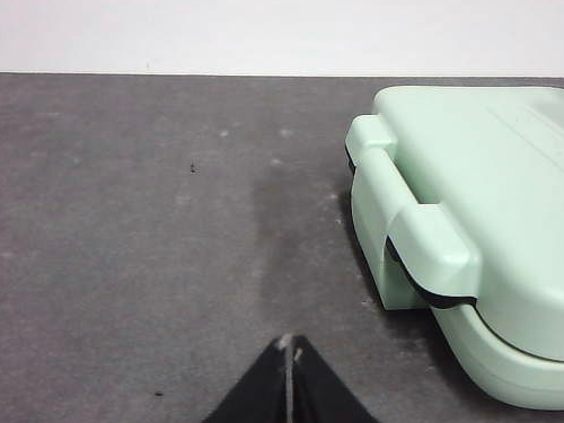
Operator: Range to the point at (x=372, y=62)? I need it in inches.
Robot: It's 28.1 in away.
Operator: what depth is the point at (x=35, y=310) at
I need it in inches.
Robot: Close to 11.7 in.
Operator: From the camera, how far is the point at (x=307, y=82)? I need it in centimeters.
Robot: 67.9 cm or so.
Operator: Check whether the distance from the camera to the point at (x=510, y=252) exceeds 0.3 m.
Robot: nope
